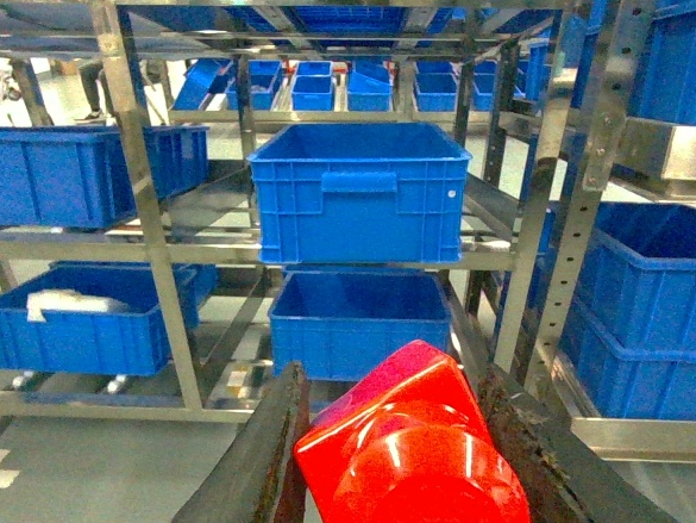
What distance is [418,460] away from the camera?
67 millimetres

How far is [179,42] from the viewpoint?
1055 mm

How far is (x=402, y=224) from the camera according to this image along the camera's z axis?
71.4cm

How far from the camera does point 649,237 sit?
3.957 feet

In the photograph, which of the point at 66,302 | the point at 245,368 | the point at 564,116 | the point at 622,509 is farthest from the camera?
the point at 245,368

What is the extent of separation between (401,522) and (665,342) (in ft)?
3.085

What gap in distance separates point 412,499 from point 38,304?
1274mm

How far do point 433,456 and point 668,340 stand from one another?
0.937 meters

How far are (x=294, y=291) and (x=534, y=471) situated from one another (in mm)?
1282

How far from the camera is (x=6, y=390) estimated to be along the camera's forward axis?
123.3cm

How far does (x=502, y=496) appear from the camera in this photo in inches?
2.60

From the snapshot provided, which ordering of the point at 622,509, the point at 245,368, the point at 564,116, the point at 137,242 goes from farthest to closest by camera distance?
the point at 245,368 → the point at 137,242 → the point at 564,116 → the point at 622,509

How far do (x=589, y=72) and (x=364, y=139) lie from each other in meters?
0.467

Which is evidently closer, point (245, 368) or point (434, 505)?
point (434, 505)

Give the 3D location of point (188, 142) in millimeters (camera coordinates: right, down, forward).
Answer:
(-448, -334, 1356)

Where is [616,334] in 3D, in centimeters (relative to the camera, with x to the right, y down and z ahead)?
(49.5, 13.4, 86.8)

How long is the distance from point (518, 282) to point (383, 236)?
29.3cm

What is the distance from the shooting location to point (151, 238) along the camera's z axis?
33.50 inches

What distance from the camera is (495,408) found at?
0.083 meters

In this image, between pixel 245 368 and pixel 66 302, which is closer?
pixel 66 302

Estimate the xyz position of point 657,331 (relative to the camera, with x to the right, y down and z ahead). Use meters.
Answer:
(0.536, 0.122, 0.815)

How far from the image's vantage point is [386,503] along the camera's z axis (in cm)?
6.6

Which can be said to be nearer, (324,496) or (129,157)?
(324,496)
